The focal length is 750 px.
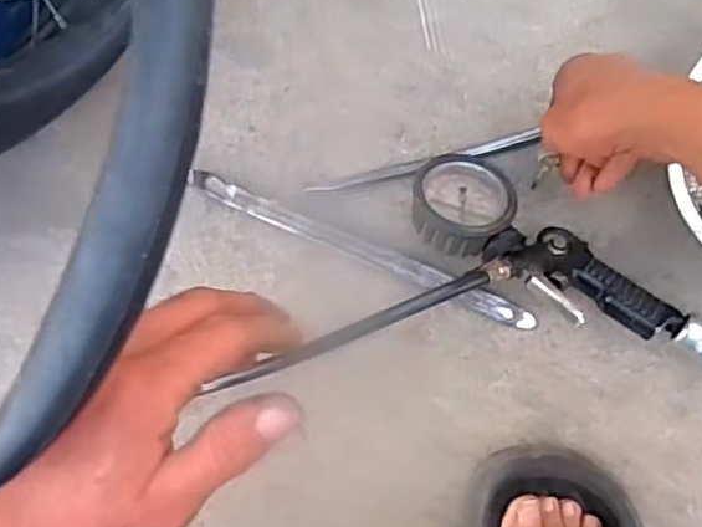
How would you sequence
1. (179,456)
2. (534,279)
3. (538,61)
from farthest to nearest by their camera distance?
(538,61) > (534,279) > (179,456)

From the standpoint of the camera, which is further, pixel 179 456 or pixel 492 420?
pixel 492 420

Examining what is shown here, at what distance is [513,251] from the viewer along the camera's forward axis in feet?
1.755

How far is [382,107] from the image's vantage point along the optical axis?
1.941 feet

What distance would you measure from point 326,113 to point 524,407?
0.898 ft

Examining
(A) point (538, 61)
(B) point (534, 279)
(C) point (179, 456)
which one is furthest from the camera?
(A) point (538, 61)

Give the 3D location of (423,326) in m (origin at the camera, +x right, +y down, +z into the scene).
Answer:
(0.055, 0.048, 0.580)

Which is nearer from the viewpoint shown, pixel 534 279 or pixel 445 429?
pixel 534 279

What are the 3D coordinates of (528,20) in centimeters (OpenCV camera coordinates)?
(13.5, -18.5, 57.3)

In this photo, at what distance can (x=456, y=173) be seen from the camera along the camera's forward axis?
0.546m

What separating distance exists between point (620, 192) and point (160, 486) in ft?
1.354

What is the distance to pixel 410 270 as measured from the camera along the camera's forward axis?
56.8 cm

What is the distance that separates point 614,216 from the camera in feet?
1.833

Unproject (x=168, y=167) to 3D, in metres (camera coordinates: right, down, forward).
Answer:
(-0.055, -0.029, 0.226)

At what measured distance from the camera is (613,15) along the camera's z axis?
0.566 meters

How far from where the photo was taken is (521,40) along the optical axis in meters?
0.572

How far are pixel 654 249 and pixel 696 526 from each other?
19.9cm

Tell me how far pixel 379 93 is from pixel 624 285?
0.234m

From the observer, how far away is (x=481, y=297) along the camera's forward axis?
569 mm

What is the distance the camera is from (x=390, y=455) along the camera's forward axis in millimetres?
581

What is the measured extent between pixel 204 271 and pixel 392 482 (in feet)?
0.722

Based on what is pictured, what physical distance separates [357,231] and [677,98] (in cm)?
26.7

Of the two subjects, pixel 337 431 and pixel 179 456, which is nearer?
pixel 179 456
